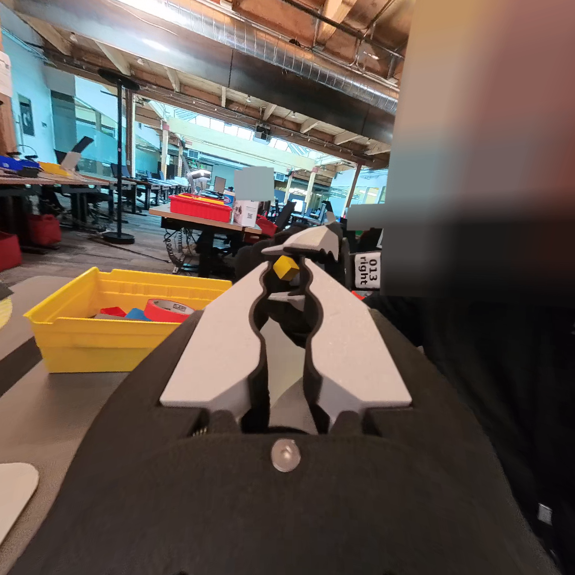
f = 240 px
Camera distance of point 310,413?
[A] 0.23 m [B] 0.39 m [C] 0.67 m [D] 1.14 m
B
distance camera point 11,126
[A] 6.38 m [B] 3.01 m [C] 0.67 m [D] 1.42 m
B
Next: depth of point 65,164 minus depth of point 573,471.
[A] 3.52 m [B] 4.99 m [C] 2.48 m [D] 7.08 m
C
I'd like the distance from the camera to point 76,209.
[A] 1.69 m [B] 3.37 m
B
